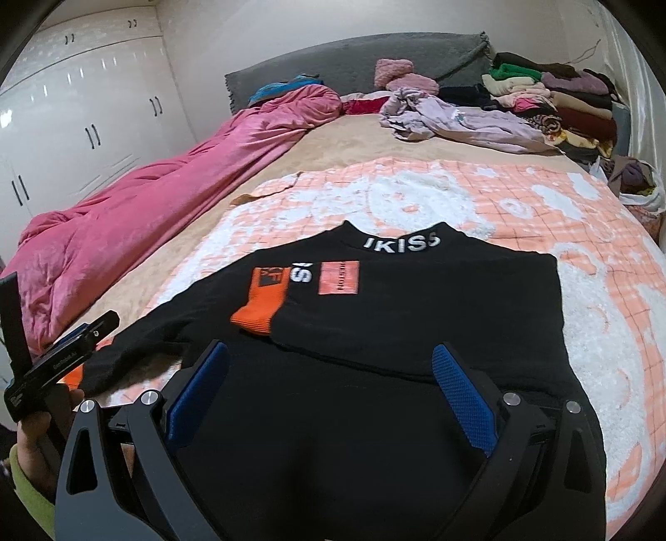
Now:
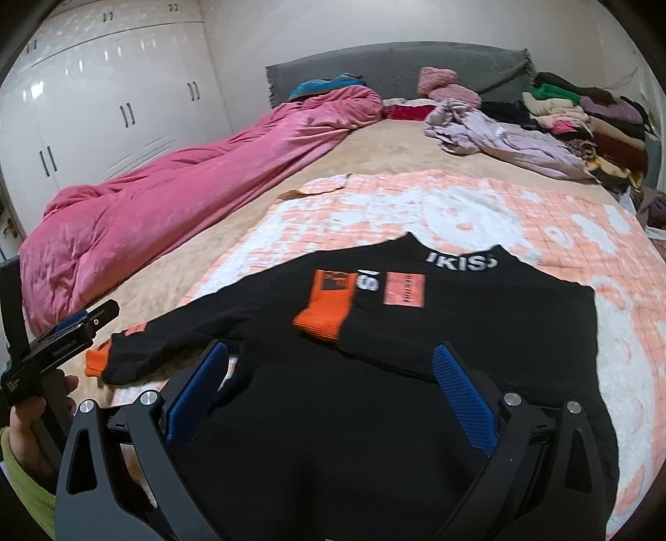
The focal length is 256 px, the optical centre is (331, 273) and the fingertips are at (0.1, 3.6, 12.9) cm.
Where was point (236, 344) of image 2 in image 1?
[183, 346]
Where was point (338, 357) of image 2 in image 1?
[276, 351]
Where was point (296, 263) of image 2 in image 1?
[238, 263]
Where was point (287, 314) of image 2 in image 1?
[227, 313]
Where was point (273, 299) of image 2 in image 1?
[216, 301]
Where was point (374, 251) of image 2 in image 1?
[310, 244]
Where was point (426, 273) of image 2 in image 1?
[361, 259]
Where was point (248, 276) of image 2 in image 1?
[197, 282]
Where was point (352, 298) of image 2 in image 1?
[285, 291]
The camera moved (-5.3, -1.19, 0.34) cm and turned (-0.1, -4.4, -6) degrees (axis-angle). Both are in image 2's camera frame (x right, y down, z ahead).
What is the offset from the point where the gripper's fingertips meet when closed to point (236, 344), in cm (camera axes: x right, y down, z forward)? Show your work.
In image 1: (183, 346)
Lens distortion: too large to triangulate
Estimated depth ≈ 25.9 cm
Right of the camera ≈ -10.4 cm
Down from the camera ≈ 7.8 cm
From the fingertips = (right, down, depth) - fingertips = (-10.4, 7.8, 25.9) - (0.1, 3.6, 12.9) = (-10.5, 4.2, 13.0) cm
Between the fingers? no
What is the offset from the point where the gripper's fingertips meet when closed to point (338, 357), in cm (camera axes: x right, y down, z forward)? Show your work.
In image 1: (276, 351)
Lens distortion: too large to triangulate
Estimated depth ≈ 23.8 cm
Right of the camera ≈ 0.8 cm
Down from the camera ≈ 8.1 cm
From the fingertips = (right, down, depth) - fingertips = (0.8, 8.1, 23.8) - (0.1, 3.6, 12.9) = (0.7, 4.5, 10.9) cm
Between the fingers? no
